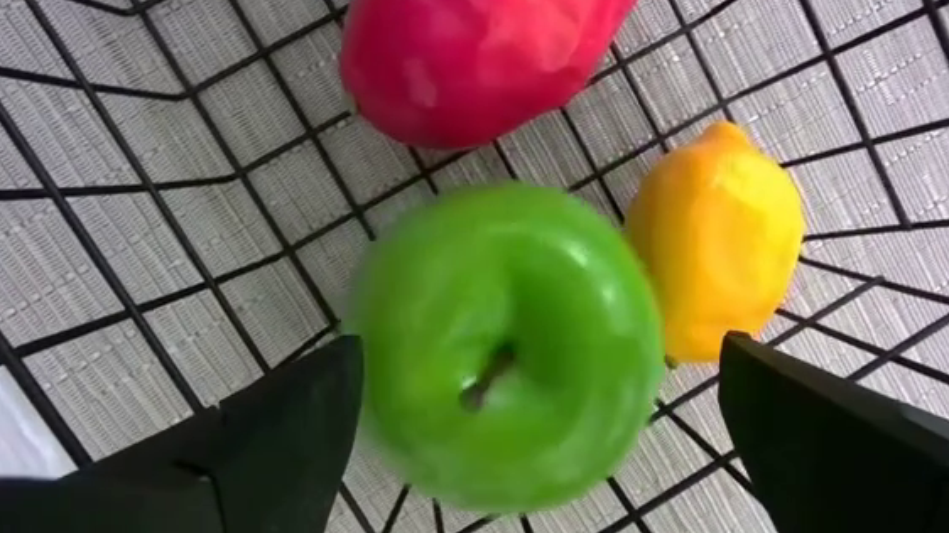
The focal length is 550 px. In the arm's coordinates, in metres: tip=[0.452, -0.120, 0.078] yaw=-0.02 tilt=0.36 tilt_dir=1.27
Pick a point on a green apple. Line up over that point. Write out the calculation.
Green apple: pixel (504, 346)
Spot straight below the gripper: (542, 358)
Error right in the image ~ -0.008 m
Error up in the image ~ 0.002 m
Image right, in the arm's axes = (cos(yaw), sin(yaw)) = (cos(-0.02), sin(-0.02)) = (1.000, -0.020)
Image up, in the arm's axes = (-sin(yaw), cos(yaw)) = (0.020, 1.000)
Move = error right * image right + error up * image up = -0.008 * (1.000, -0.020) + 0.002 * (0.020, 1.000) = (-0.008, 0.002) m
Goal = tip + move = (0.452, -0.120) + (-0.008, 0.002) = (0.444, -0.118) m
Distance to move = sqrt((-0.008)**2 + 0.002**2) = 0.008 m
Already lined up (within 0.02 m)? 0.008 < 0.02, so yes
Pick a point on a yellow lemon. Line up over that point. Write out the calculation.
Yellow lemon: pixel (718, 260)
Spot straight below the gripper: (542, 358)
Error right in the image ~ 0.056 m
Error up in the image ~ 0.022 m
Image right, in the arm's axes = (cos(yaw), sin(yaw)) = (cos(-0.02), sin(-0.02)) = (1.000, -0.020)
Image up, in the arm's axes = (-sin(yaw), cos(yaw)) = (0.020, 1.000)
Move = error right * image right + error up * image up = 0.056 * (1.000, -0.020) + 0.022 * (0.020, 1.000) = (0.056, 0.021) m
Goal = tip + move = (0.452, -0.120) + (0.056, 0.021) = (0.508, -0.099) m
Distance to move = sqrt(0.056**2 + 0.021**2) = 0.060 m
Already lined up (within 0.02 m)? 0.060 >= 0.02, so no
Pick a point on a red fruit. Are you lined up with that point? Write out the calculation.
Red fruit: pixel (477, 48)
Spot straight below the gripper: (542, 358)
Error right in the image ~ -0.014 m
Error up in the image ~ 0.073 m
Image right, in the arm's axes = (cos(yaw), sin(yaw)) = (cos(-0.02), sin(-0.02)) = (1.000, -0.020)
Image up, in the arm's axes = (-sin(yaw), cos(yaw)) = (0.020, 1.000)
Move = error right * image right + error up * image up = -0.014 * (1.000, -0.020) + 0.073 * (0.020, 1.000) = (-0.013, 0.073) m
Goal = tip + move = (0.452, -0.120) + (-0.013, 0.073) = (0.439, -0.047) m
Distance to move = sqrt((-0.013)**2 + 0.073**2) = 0.074 m
Lined up (within 0.02 m)? 0.074 >= 0.02, so no
